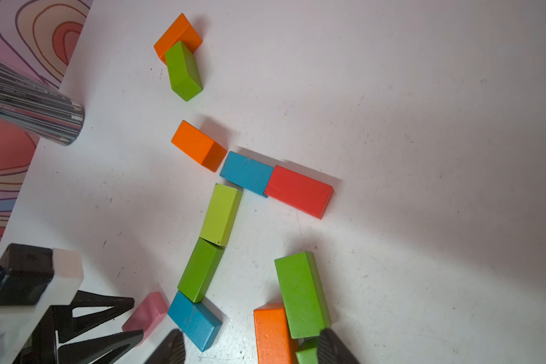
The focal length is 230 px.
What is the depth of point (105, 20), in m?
0.466
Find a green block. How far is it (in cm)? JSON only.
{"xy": [307, 312], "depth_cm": 18.6}
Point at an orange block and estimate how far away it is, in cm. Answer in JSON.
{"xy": [277, 347], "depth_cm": 19.3}
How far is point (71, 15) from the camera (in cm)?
51.7
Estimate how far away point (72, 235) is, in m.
0.390
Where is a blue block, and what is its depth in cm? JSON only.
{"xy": [198, 322], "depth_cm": 24.4}
